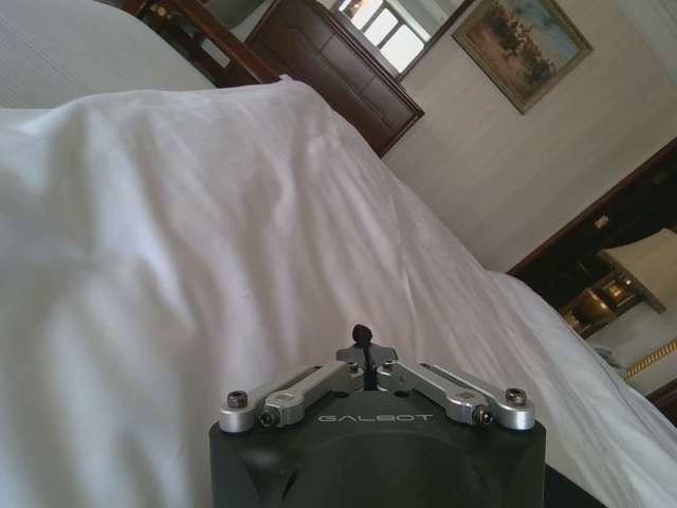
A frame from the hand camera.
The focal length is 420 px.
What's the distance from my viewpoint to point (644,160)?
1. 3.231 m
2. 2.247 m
1
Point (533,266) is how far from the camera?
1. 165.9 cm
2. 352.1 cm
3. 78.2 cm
2
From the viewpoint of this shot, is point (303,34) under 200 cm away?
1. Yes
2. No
2
